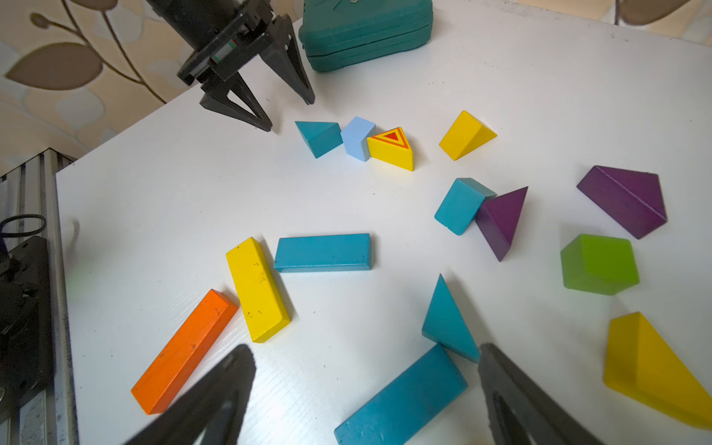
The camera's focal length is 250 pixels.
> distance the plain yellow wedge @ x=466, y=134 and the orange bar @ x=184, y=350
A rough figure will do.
My estimate is 13 in.
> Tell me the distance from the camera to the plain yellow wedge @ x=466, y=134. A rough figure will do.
The plain yellow wedge @ x=466, y=134 sits about 10 in away.
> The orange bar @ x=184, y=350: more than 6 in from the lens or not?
Yep.
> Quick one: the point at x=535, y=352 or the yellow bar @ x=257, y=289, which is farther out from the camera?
It would be the yellow bar @ x=257, y=289.
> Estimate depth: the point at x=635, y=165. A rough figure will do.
Depth: 9 in.
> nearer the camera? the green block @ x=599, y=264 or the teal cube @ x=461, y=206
It's the green block.
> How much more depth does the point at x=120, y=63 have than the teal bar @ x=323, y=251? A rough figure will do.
8 in farther.
